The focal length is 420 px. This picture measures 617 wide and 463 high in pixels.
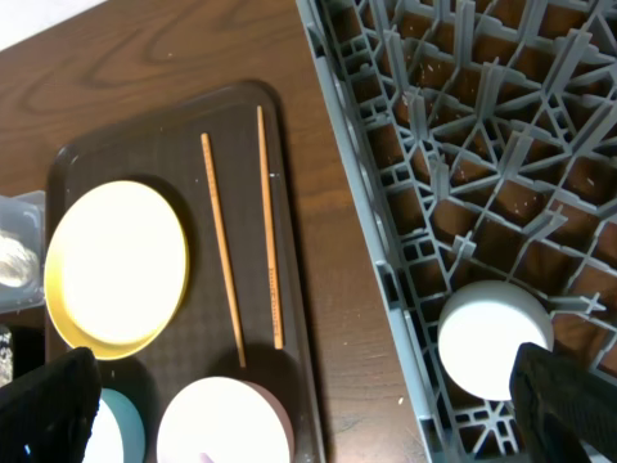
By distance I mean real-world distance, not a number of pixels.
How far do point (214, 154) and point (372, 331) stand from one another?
237 millimetres

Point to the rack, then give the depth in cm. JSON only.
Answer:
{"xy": [507, 153], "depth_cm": 29.5}

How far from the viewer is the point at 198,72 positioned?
1.507ft

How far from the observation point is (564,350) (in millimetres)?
312

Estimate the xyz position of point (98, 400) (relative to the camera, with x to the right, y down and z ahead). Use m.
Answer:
(-0.049, 0.039, 0.095)

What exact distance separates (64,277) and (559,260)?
0.484 metres

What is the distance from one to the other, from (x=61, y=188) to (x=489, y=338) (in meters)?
0.483

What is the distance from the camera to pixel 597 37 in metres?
0.325

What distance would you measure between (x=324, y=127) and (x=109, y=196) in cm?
24.4

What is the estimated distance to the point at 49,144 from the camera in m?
0.512

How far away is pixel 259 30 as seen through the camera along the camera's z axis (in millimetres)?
444

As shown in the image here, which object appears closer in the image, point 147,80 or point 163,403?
point 163,403

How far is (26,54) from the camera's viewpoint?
55.5cm

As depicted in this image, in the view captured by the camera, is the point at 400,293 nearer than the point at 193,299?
Yes

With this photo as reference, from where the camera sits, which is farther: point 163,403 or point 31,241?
point 31,241

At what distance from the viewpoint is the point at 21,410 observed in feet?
0.226

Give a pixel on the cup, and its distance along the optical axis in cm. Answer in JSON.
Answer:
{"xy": [491, 341], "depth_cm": 23.8}

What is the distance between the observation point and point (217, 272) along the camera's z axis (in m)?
0.410

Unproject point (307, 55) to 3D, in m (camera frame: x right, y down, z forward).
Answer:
(-0.001, -0.177, 0.420)
